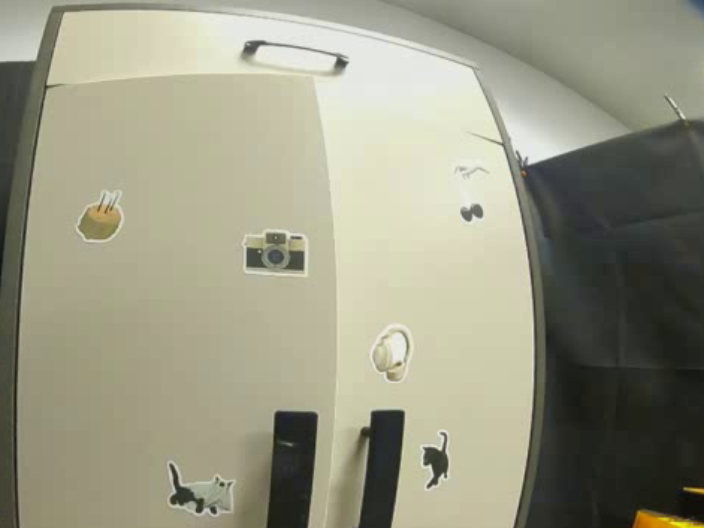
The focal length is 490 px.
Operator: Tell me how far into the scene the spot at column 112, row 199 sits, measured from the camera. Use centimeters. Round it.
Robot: 36
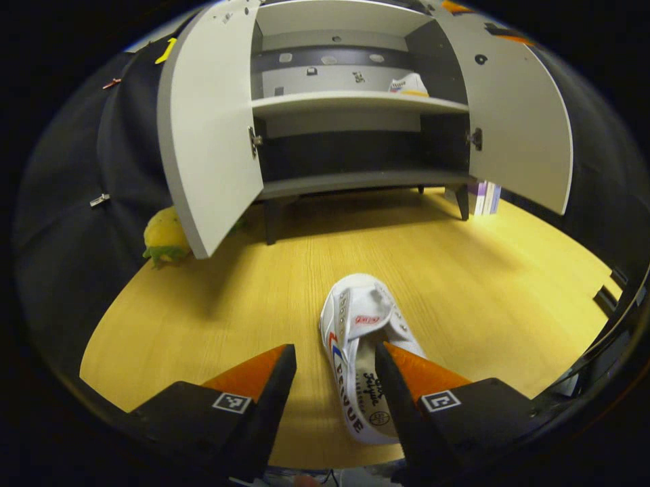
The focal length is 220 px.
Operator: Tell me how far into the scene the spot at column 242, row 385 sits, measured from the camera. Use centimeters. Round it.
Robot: 8
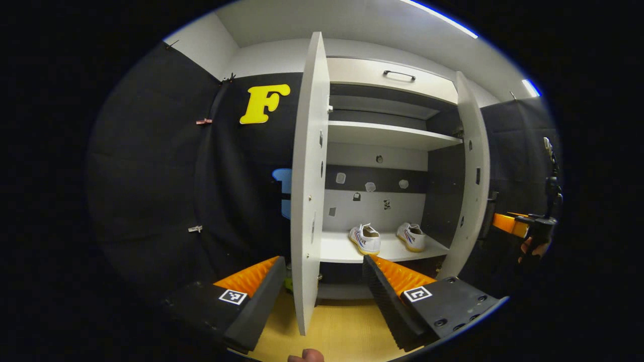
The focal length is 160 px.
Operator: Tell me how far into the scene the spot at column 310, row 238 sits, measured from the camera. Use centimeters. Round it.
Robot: 23
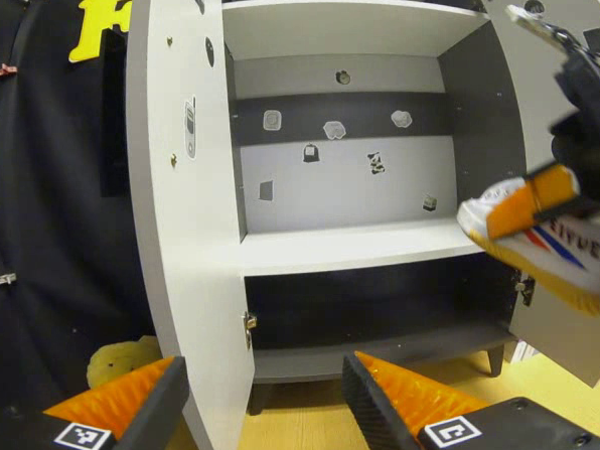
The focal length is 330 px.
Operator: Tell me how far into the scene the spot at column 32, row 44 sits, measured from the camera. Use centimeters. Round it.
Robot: 61
